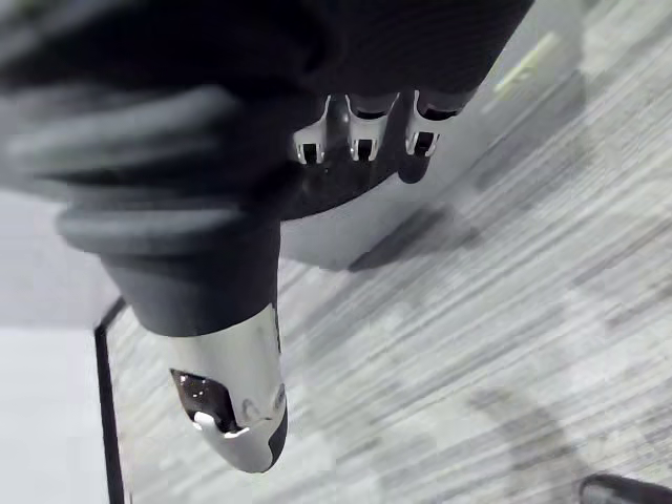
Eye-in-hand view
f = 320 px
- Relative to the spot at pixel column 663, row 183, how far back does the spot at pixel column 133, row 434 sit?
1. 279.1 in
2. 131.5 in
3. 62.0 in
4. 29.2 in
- 4
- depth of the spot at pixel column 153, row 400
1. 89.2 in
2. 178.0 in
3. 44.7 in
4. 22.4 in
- 3
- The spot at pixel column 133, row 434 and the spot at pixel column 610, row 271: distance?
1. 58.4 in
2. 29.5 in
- 1
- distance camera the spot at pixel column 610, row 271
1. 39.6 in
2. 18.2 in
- 2
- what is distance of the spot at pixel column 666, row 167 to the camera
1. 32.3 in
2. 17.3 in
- 2
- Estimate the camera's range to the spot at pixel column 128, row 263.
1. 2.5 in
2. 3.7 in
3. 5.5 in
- 1
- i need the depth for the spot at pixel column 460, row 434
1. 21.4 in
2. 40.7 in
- 1
